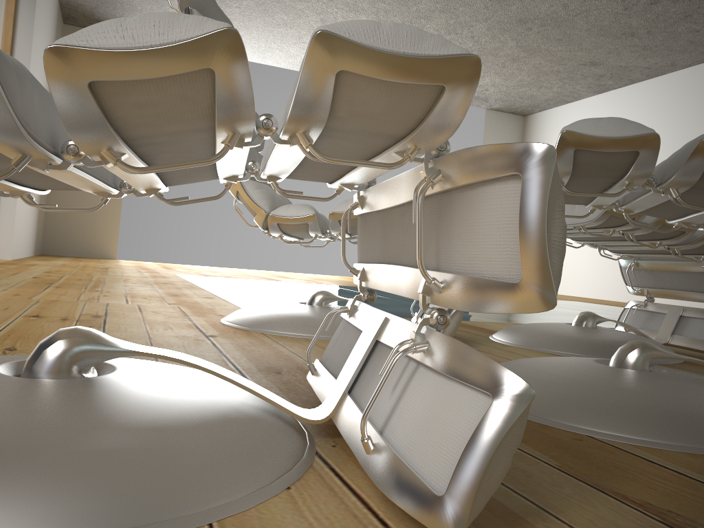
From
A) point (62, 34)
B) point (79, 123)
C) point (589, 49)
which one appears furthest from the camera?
point (62, 34)

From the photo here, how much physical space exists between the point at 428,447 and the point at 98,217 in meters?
6.76

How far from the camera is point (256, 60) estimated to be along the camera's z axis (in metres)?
7.13

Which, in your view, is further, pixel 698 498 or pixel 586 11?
pixel 586 11

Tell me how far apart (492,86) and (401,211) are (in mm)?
7170

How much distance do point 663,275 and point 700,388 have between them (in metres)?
1.19

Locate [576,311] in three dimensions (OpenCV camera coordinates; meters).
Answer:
(1.46, 0.42, 3.95)

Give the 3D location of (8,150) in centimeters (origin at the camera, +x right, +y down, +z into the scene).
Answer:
(-25, -7, 45)

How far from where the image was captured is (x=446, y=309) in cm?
153

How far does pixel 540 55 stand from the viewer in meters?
6.21

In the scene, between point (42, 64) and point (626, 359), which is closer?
point (626, 359)

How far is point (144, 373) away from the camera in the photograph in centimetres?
65

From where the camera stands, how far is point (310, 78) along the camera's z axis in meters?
0.43

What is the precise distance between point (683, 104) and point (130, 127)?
6.90 m

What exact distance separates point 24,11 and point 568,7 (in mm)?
4246

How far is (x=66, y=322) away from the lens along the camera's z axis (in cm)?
146

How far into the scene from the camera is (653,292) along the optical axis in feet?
6.71

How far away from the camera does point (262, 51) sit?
6.80 meters

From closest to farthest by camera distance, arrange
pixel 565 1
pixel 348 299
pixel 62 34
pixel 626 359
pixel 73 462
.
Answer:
pixel 73 462 < pixel 626 359 < pixel 348 299 < pixel 565 1 < pixel 62 34

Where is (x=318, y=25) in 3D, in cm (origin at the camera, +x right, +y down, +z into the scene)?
(-32, -213, 589)

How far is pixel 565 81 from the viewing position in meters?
6.96

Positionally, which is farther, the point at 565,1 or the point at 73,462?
the point at 565,1

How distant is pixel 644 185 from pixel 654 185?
0.01 metres
